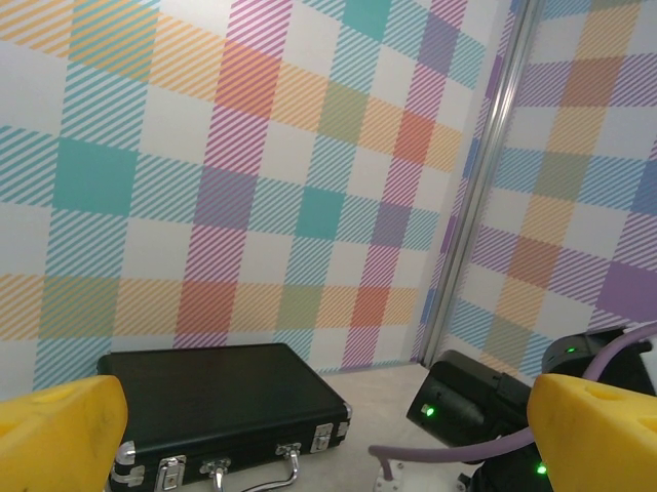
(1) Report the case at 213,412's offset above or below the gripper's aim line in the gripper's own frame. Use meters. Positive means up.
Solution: -0.313
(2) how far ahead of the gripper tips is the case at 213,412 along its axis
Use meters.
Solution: 0.275
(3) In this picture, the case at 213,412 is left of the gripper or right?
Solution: left
